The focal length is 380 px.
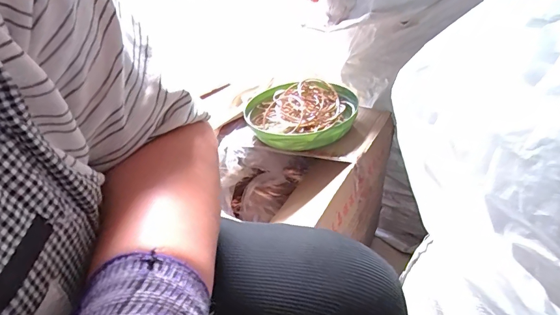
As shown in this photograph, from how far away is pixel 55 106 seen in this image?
0.184 m

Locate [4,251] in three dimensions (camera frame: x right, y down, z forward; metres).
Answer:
(-0.112, 0.038, 0.154)

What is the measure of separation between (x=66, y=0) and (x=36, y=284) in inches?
5.49

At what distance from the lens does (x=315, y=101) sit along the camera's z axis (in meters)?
0.744

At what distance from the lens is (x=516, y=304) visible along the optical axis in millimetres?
248

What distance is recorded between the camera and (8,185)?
16.0cm

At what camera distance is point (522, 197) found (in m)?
0.259

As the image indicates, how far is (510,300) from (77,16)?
12.64 inches

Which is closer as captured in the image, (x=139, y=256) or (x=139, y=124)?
(x=139, y=256)

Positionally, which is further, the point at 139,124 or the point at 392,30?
the point at 392,30

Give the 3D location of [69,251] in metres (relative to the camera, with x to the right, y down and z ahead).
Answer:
(-0.108, 0.048, 0.192)

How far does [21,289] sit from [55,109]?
84mm

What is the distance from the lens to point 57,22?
0.190 meters

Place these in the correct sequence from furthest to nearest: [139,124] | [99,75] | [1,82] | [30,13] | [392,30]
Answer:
[392,30], [139,124], [99,75], [30,13], [1,82]

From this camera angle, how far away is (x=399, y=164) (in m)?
0.864

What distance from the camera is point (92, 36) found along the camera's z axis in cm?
21.4

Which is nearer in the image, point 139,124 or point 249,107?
point 139,124

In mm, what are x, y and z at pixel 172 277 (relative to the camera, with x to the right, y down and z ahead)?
(-53, 59, 185)

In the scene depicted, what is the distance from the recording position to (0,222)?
15.4 centimetres

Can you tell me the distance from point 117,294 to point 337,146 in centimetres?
57.5

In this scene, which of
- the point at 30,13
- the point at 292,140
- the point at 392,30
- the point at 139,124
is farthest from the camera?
the point at 392,30

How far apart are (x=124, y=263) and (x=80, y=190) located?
0.045 meters

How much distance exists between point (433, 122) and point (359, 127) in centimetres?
32.2
